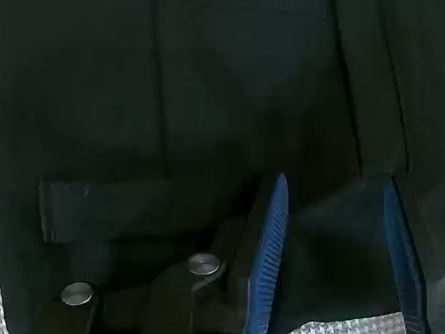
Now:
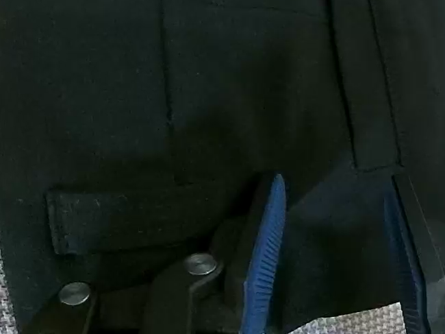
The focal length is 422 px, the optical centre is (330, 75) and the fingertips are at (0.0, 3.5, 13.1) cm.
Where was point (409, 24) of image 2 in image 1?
[420, 24]
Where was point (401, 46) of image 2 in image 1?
[411, 47]
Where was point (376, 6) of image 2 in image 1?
[387, 7]
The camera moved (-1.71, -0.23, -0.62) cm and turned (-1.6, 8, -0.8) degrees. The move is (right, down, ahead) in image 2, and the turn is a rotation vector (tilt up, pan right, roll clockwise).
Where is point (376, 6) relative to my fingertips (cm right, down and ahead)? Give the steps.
In image 1: (387, 7)
Lens distortion: small
With the camera's turn undone = (387, 7) rotated by (1.6, -8, 0.8) degrees = (329, -4)
Shift in x = 329 - 376 = -47 px
Pixels from centre = 329 - 330 = -1 px
Depth = (focal length × move right - pixels from centre × move ahead) / shift = (422 × (-1.71) - (-1) × (-0.62)) / (-47) = (-721.62 - 0.62) / (-47) = -722.24 / (-47) = 15.4 cm
Right of the camera = (x - centre x) × depth / focal length = (376 - 330) × 15.4 / 422 = 1.7 cm
Down from the camera = (y - centre y) × depth / focal length = (6 - 75) × 15.4 / 422 = -2.5 cm
From the fingertips = (right, down, depth) - fingertips = (1.7, -2.5, 15.4) - (0.0, 3.5, 13.1) = (1.7, -6.0, 2.3) cm
Between the fingers? no
